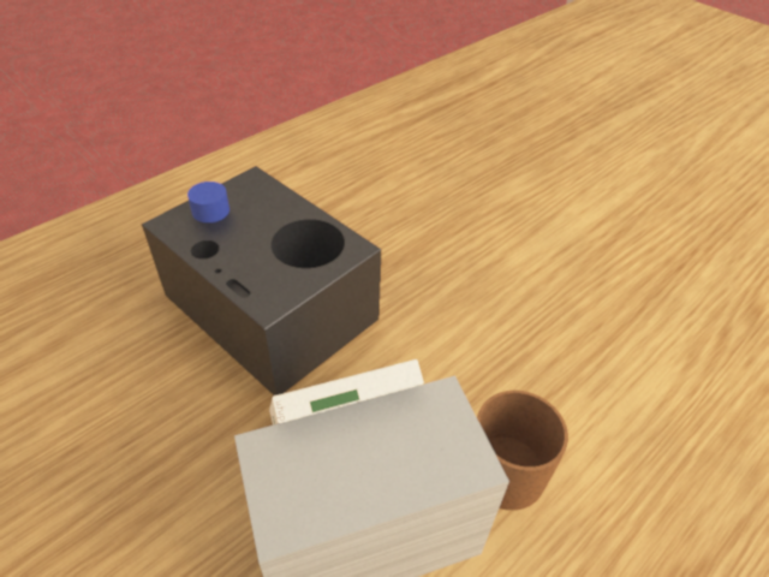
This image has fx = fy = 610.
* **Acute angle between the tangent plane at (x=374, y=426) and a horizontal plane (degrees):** 0°
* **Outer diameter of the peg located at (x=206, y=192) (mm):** 25 millimeters
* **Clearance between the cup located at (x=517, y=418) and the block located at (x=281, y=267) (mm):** 114 millimeters
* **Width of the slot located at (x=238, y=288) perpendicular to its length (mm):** 7 millimeters
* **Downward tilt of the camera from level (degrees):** 46°
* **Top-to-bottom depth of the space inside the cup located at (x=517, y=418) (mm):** 47 millimeters
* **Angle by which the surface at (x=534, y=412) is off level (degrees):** 90°
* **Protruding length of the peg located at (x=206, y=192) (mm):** 16 millimeters
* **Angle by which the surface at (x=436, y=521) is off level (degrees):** 90°
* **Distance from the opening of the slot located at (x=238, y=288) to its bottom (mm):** 4 millimeters
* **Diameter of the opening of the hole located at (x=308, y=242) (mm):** 48 millimeters
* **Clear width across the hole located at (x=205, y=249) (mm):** 18 millimeters
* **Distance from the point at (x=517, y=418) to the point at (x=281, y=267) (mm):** 172 millimeters
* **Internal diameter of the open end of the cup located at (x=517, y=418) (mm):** 46 millimeters
